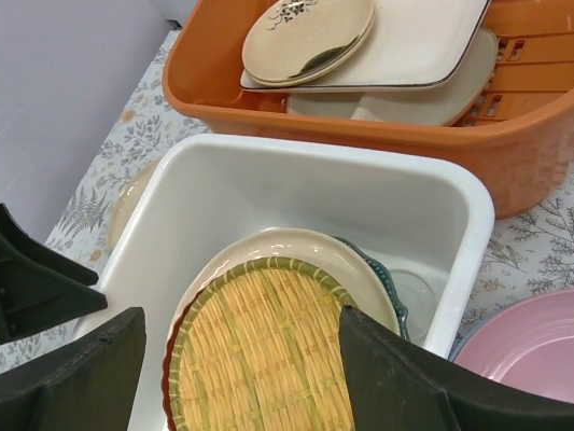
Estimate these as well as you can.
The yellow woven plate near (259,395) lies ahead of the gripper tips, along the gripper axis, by 0.050 m.
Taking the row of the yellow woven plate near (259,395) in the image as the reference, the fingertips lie above it.
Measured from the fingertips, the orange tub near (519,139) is 0.204 m away.
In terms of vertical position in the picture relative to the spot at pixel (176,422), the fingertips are further up.
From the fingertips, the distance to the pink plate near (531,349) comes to 0.277 m.
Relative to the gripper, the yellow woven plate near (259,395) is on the right.
